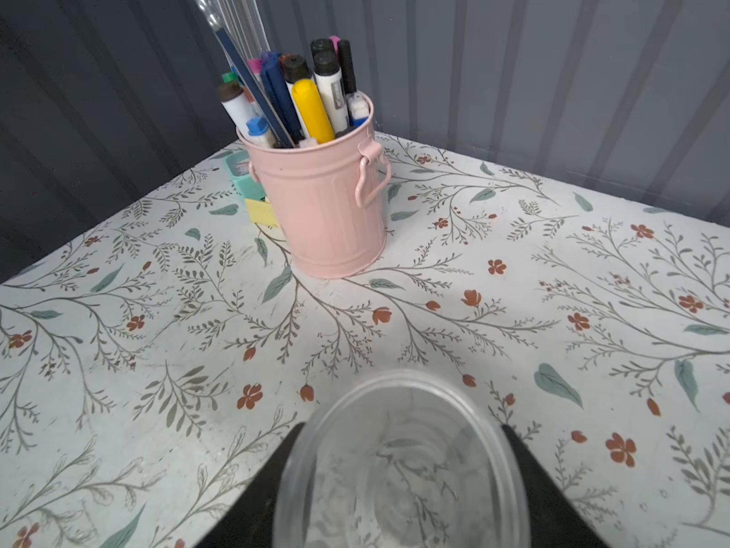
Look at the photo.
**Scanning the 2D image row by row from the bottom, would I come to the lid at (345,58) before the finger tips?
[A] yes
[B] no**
B

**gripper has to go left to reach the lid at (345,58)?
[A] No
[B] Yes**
B

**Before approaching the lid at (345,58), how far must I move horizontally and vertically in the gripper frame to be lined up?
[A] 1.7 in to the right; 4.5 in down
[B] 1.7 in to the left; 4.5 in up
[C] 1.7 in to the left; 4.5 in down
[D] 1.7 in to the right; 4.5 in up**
B

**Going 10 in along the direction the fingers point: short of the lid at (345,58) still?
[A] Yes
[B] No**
B

